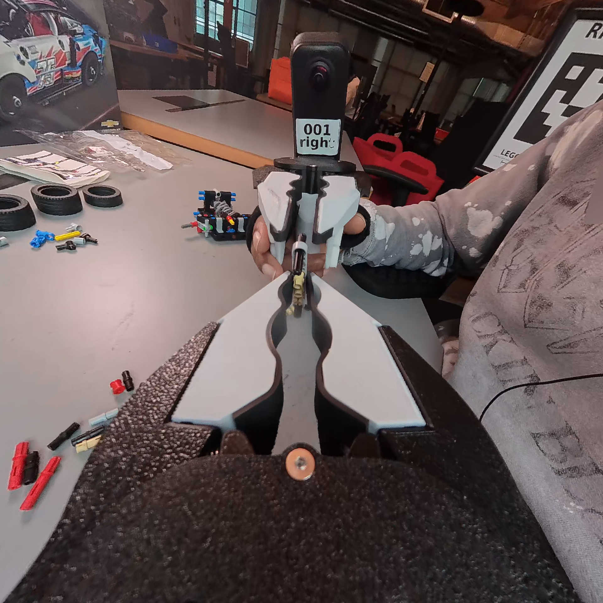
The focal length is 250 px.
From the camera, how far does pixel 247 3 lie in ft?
13.902

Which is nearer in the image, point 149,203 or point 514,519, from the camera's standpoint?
point 514,519

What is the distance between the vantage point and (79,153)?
1.375 feet

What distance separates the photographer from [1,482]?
13.6 centimetres

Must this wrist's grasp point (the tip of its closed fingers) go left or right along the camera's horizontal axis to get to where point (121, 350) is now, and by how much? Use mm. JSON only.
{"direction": "left", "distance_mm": 147}

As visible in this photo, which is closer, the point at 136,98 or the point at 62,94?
the point at 62,94

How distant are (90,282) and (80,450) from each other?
0.162 metres

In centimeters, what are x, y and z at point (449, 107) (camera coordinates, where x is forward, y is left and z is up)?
(495.6, -290.1, 379.9)

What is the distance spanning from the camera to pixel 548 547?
0.159m

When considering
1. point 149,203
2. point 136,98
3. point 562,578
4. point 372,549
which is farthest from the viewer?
point 136,98

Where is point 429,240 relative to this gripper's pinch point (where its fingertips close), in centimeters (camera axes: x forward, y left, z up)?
(20.8, -18.3, 7.3)

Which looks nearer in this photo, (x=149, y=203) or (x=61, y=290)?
(x=61, y=290)

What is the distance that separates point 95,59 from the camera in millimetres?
459

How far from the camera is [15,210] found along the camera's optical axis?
0.263 meters

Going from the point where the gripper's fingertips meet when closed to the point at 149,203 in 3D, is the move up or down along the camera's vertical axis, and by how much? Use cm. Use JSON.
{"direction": "up", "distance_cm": 13.4}

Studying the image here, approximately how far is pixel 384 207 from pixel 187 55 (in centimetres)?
411.5

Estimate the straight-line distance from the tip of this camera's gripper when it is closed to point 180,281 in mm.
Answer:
187

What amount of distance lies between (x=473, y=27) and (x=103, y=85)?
6414 millimetres

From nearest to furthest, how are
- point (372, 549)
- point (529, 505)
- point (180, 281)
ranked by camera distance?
1. point (372, 549)
2. point (529, 505)
3. point (180, 281)

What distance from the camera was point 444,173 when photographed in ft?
3.452

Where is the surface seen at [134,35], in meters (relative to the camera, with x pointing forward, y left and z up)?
(2.278, 1.503, 2.397)

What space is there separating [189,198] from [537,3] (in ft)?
22.503

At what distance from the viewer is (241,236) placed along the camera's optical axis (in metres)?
0.373

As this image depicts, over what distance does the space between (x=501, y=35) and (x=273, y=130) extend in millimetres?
6144

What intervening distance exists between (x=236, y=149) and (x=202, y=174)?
0.139 metres

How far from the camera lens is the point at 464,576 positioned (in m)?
0.039

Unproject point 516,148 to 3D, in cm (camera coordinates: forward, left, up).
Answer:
(59.7, -50.8, 36.0)
